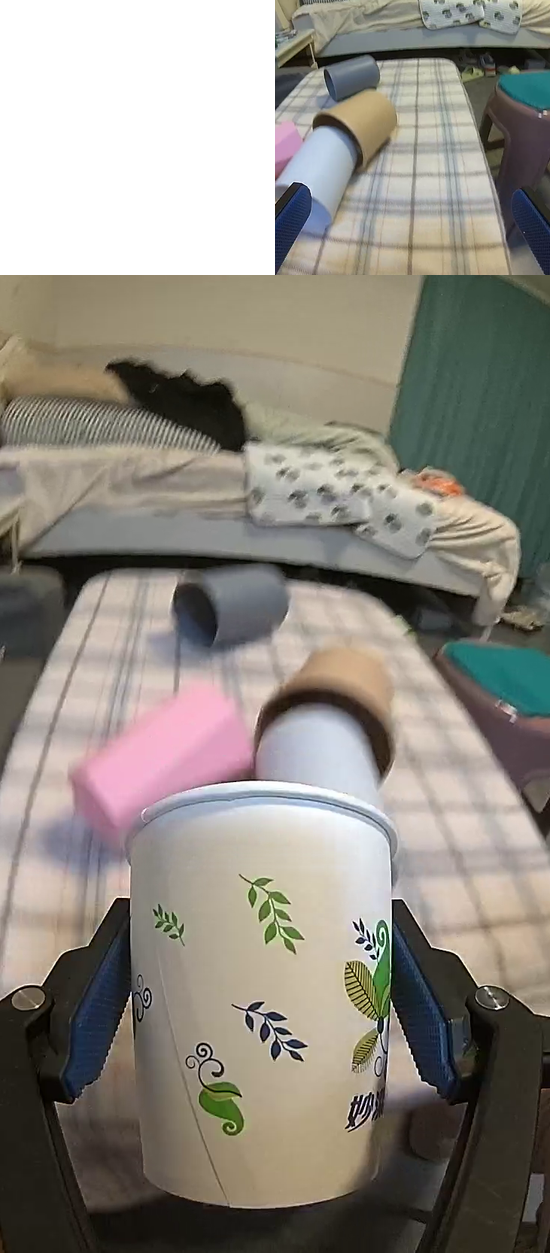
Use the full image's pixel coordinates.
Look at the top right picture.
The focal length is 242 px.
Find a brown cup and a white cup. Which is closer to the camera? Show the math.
Brown cup: pixel (360, 123), depth: about 27.5 cm
White cup: pixel (321, 170), depth: about 22.2 cm
Comparison: 22.2 < 27.5
Closer to the camera: white cup
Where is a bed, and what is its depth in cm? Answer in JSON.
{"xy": [432, 18], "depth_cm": 140.7}
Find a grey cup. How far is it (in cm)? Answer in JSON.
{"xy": [352, 82], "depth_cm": 45.1}
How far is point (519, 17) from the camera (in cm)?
135.0
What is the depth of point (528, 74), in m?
0.612
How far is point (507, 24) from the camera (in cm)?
138.1
